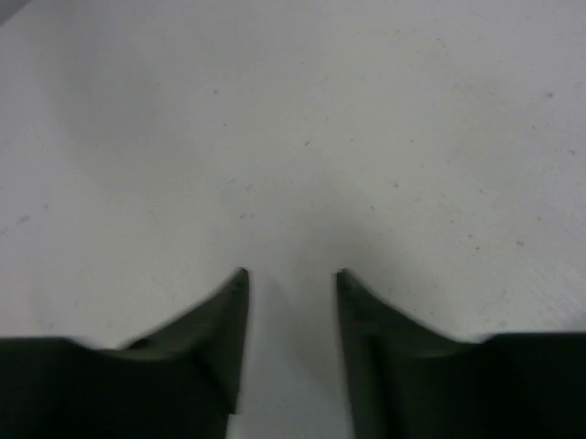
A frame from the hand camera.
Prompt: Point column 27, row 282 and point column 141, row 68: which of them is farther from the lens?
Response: point column 141, row 68

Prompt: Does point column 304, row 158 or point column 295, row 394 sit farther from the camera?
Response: point column 304, row 158

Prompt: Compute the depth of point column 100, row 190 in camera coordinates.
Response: 25.5 cm

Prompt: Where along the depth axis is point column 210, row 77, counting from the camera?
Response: 26.2 cm

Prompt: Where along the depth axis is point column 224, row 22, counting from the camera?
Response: 27.9 cm

